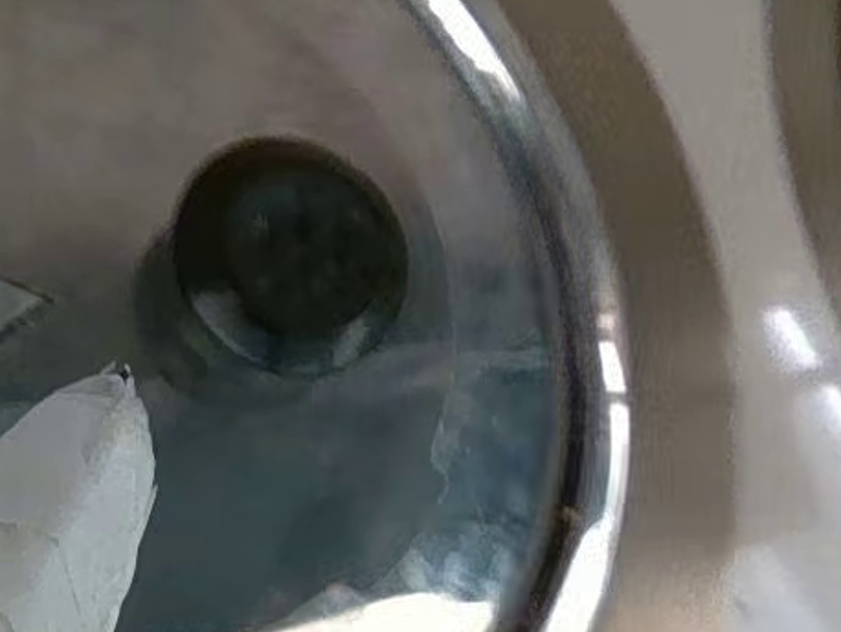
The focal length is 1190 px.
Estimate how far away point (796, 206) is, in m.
0.33
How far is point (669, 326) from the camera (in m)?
0.29
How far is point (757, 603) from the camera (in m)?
0.30
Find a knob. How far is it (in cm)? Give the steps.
Position in the image: (289, 247)
Endpoints: (213, 156), (361, 353)
Apparent size = sqrt((361 - 213)^2 + (353 - 156)^2) = 246 px
Actual size: about 4.9 cm
Depth = focal length * actual size / apparent size = 1190 * 4.9 / 246 = 23.7 cm
